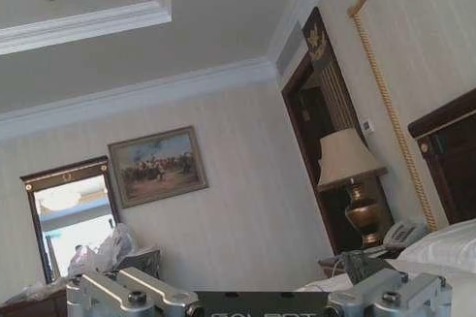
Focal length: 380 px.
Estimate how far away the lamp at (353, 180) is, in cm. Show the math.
True size: about 58.5 cm
Edges: (321, 139), (380, 215)
Size in pixels = sqrt((380 - 321)^2 + (215 - 139)^2) = 96 px
Distance from the camera = focal length * true size / size in pixels = 380 * 58.5 / 96 = 231.6 cm
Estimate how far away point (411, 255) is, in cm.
150.6
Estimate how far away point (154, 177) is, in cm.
347.9
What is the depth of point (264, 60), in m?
3.814
